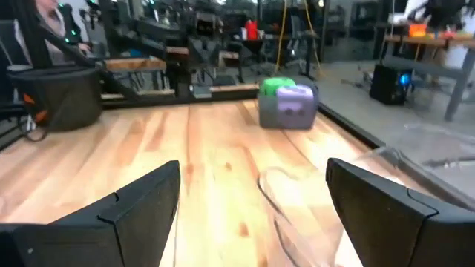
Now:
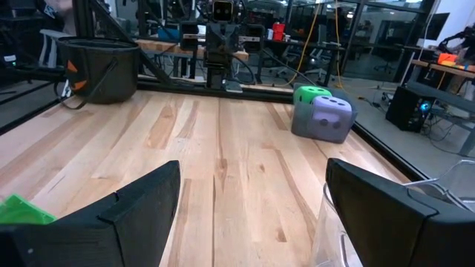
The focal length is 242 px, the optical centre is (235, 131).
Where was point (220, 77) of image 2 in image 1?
[186, 85]
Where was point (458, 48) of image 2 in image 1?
[422, 18]
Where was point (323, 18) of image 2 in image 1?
[294, 9]
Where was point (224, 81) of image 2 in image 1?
[192, 89]
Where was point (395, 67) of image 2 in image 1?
[372, 45]
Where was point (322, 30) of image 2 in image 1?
[295, 21]
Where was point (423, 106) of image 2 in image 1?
[402, 79]
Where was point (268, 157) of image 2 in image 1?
[235, 155]
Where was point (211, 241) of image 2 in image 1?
[173, 248]
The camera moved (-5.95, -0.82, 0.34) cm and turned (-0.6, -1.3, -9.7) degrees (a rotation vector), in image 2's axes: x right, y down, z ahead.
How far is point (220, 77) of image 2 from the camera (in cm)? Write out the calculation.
Match in image 1: (186, 85)
Lens distortion: small
With the camera's turn undone = (186, 85) rotated by (0.6, 1.3, 9.7) degrees = (200, 75)
Parallax in x = 200 − 220 = -20 px
Pixels from centre = 200 − 235 = -35 px
Depth = (focal length × move right − pixels from centre × move ahead) / parallax = (242 × (-5.95) − (-35) × 0.34) / (-20) = (-1439.9 − (-11.9)) / (-20) = -1428 / (-20) = 71.4 cm
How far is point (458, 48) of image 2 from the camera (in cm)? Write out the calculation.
Match in image 1: (422, 18)
Lens distortion: small
With the camera's turn undone = (422, 18) rotated by (0.6, 1.3, 9.7) degrees = (449, 47)
Parallax in x = 449 − 458 = -9 px, too small to triangulate
Estimated depth ≈ 293.3 cm
